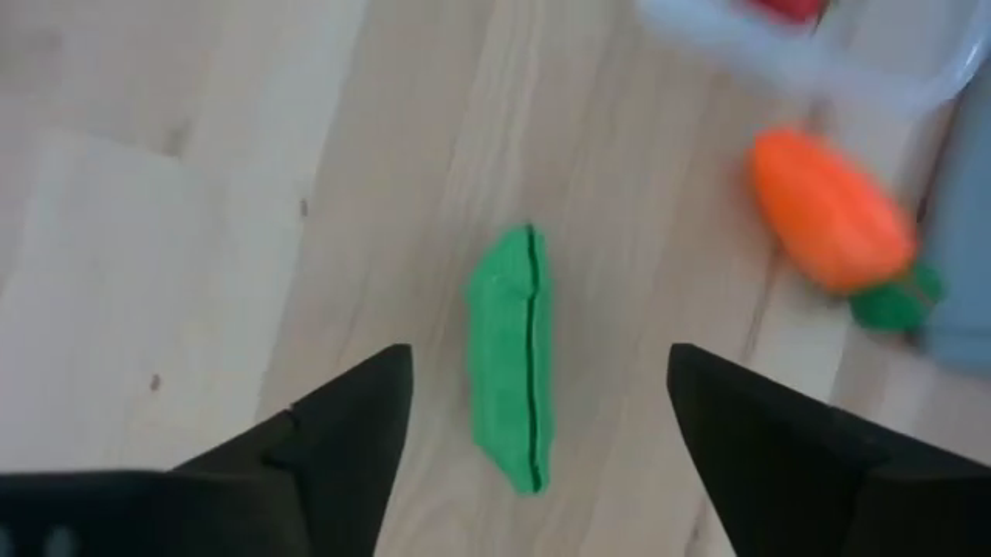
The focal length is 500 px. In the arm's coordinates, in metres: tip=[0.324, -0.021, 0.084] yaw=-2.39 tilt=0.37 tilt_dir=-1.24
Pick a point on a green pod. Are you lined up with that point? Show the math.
Green pod: at (511, 358)
Spot straight below the gripper: (496, 333)
Offset right in the picture ≈ 0.006 m
Offset up in the picture ≈ -0.010 m
Picture right, in the arm's axes = (cos(yaw), sin(yaw)) = (cos(-2.39), sin(-2.39)) = (-0.731, -0.683)
Picture up, in the arm's axes = (-sin(yaw), cos(yaw)) = (0.683, -0.731)
Move = offset right * picture right + offset up * picture up = 0.006 * (-0.731, -0.683) + (-0.010) * (0.683, -0.731) = (-0.011, 0.003) m
Target = tip + move = (0.324, -0.021) + (-0.011, 0.003) = (0.313, -0.018) m
Distance to move = sqrt((-0.011)^2 + 0.003^2) = 0.011 m
Lined up (within 0.02 m)? 0.011 < 0.02, so yes
